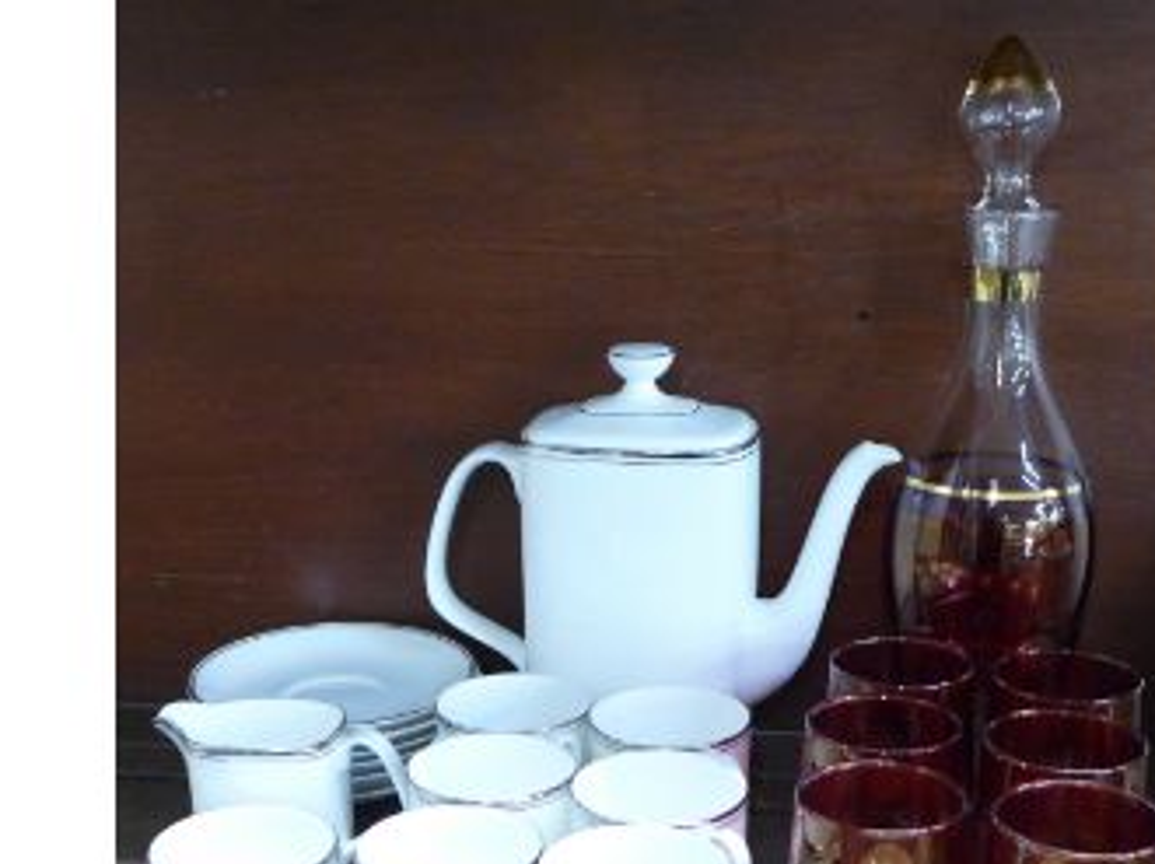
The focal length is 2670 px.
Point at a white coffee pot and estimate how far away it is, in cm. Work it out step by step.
Pixel: (649, 543)
Edge pixels: (435, 512), (834, 568)
Size in the image = sqrt((834 - 435)**2 + (568 - 512)**2) = 403 px
Real size ~ 18.3 cm
Distance from the camera = focal length * real size / size in the image = 2670 * 18.3 / 403 = 121.2 cm
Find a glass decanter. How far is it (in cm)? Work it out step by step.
Pixel: (995, 411)
Edge pixels: (988, 662), (1016, 40)
Size in the image = sqrt((1016 - 988)**2 + (662 - 40)**2) = 623 px
Real size ~ 28.0 cm
Distance from the camera = focal length * real size / size in the image = 2670 * 28.0 / 623 = 120.0 cm
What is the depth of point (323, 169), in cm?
125.2
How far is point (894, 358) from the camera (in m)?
1.240
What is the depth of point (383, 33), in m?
1.219
